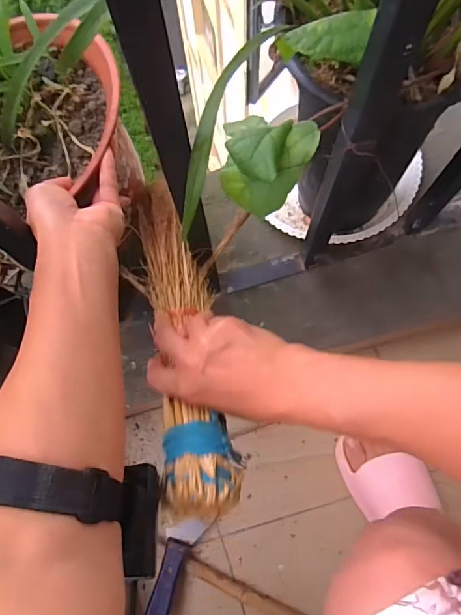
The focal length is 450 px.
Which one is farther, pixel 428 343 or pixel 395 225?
pixel 428 343

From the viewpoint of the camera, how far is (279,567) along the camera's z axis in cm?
61.0

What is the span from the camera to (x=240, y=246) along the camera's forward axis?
1.954 feet

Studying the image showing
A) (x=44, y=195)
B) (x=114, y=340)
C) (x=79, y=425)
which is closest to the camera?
(x=79, y=425)

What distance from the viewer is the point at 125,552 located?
0.792 ft

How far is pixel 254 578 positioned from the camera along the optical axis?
23.93 inches

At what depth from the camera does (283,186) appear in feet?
1.165

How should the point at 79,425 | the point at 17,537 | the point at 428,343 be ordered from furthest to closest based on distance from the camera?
the point at 428,343 > the point at 79,425 > the point at 17,537

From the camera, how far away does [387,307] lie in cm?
57.9

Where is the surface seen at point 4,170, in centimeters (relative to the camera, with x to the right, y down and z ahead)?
(-21.0, -12.1, 41.9)

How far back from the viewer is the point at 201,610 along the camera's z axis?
1.969ft

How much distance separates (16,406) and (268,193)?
0.783ft

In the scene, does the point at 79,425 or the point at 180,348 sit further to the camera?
the point at 180,348

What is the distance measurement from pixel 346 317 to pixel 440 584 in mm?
357

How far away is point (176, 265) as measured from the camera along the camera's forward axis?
0.415 meters

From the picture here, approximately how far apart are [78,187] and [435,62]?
28.1cm

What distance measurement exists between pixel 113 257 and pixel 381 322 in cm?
38.1

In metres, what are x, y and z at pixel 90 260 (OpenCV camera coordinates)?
(-0.093, -0.028, 0.296)

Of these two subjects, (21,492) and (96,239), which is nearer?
(21,492)

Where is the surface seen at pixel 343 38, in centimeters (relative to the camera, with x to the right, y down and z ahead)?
(6.5, -15.6, 29.6)

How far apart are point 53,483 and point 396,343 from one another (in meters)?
0.580

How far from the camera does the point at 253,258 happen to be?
588mm

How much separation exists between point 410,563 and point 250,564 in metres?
0.415
